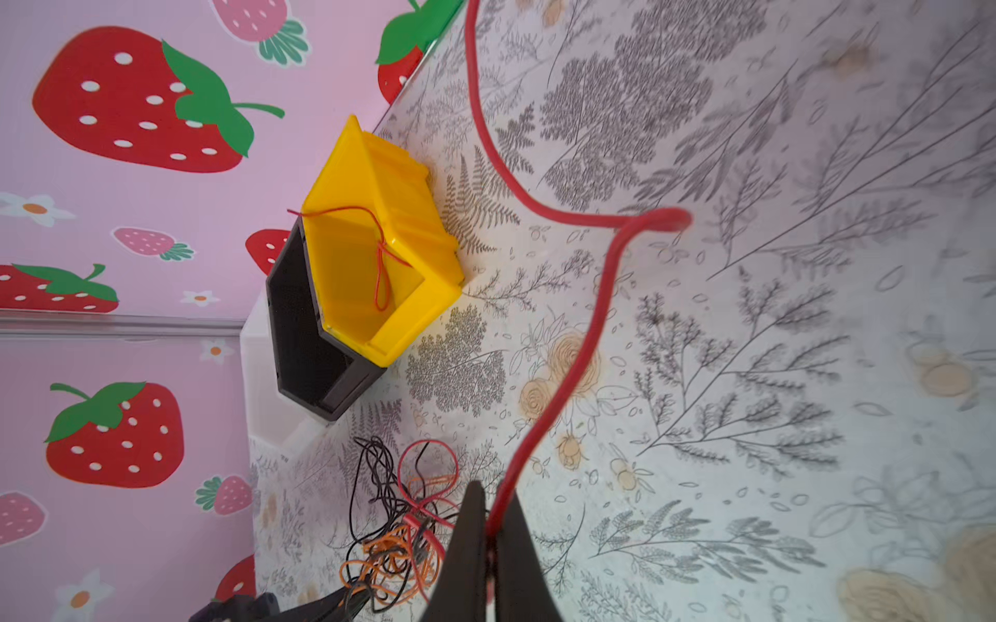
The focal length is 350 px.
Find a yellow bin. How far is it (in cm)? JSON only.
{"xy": [371, 175], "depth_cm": 28.1}
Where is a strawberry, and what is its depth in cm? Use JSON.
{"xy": [115, 437], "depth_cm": 61.2}
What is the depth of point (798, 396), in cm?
16.0
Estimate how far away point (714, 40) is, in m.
0.193
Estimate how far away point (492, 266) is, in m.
0.292
